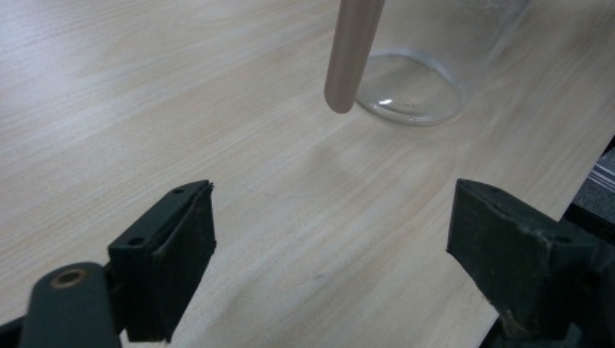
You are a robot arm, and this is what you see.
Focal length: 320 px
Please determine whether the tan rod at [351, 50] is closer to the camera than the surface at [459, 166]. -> yes
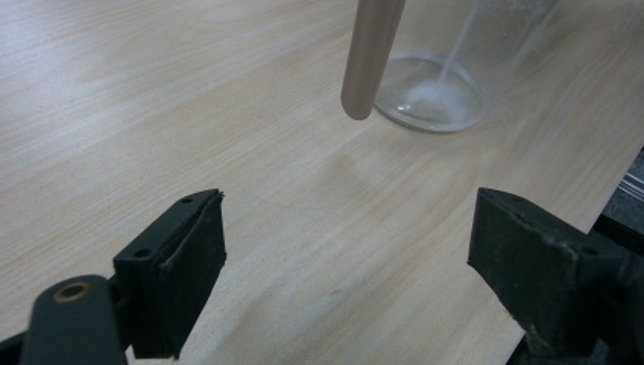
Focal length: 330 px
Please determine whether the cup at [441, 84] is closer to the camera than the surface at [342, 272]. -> no
